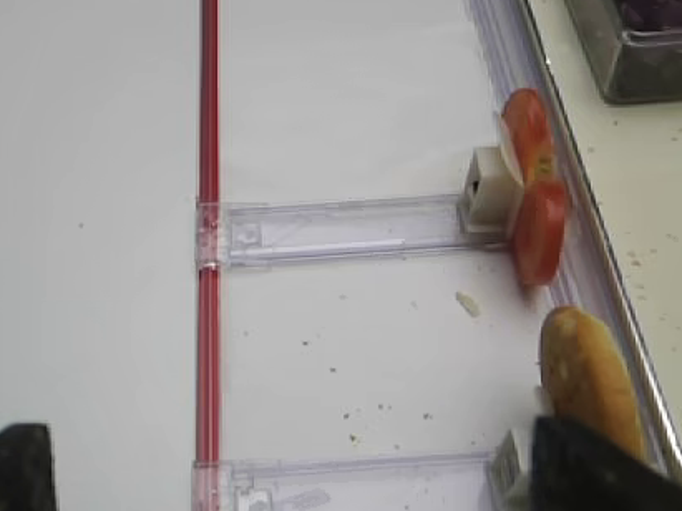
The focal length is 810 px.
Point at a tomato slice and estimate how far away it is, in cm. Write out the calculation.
Pixel: (538, 239)
Endpoints: (532, 283), (544, 181)
Size in the image = sqrt((544 - 532)**2 + (283 - 181)**2) = 103 px
Actual size ~ 4.4 cm
Depth = focal length * actual size / size in the image = 810 * 4.4 / 103 = 34.6 cm
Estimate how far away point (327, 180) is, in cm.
42.6
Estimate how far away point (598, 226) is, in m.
0.37
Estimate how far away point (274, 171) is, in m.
0.43
